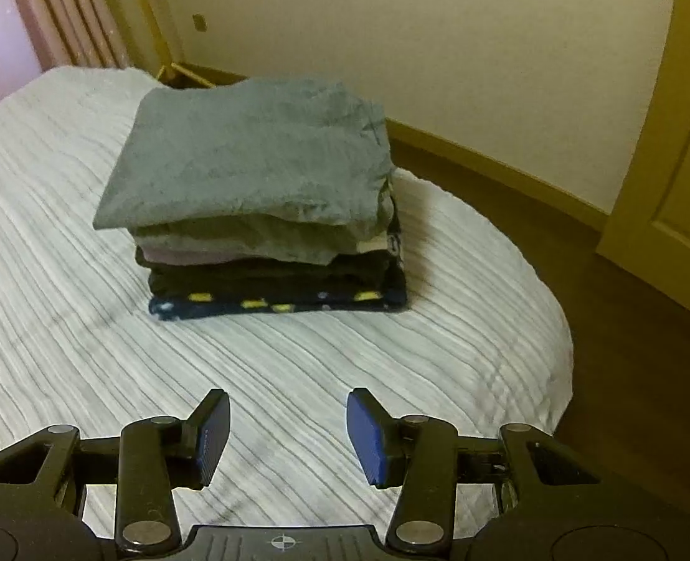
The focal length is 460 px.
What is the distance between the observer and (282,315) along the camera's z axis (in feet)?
1.497

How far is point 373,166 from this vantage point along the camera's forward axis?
470 millimetres

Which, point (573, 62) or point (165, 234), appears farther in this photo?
point (573, 62)

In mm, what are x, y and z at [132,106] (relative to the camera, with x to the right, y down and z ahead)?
(-393, -332, 762)

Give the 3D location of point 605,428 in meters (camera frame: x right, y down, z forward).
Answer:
(0.650, 0.353, 0.966)

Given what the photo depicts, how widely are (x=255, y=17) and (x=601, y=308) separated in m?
1.642

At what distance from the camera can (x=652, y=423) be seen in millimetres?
953

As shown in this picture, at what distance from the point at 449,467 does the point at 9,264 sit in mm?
678

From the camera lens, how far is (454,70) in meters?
1.342

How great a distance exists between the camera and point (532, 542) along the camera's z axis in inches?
2.10

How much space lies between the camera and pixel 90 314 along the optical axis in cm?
46.9

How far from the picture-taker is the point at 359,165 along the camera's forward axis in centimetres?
46.5

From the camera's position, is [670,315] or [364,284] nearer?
[364,284]

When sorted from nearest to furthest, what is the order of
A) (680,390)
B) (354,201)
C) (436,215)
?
(354,201) < (436,215) < (680,390)

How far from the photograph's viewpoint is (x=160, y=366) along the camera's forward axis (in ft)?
1.385

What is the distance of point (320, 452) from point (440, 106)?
1.372 m

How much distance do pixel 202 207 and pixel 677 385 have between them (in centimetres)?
125.6

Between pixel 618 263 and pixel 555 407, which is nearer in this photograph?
pixel 555 407

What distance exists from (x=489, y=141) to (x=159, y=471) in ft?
5.100

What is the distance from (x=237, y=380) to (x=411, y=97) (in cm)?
137.5

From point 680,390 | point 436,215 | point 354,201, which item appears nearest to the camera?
point 354,201

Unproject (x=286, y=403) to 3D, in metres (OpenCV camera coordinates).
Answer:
(-0.050, 0.108, 0.394)

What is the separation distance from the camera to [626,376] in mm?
1041
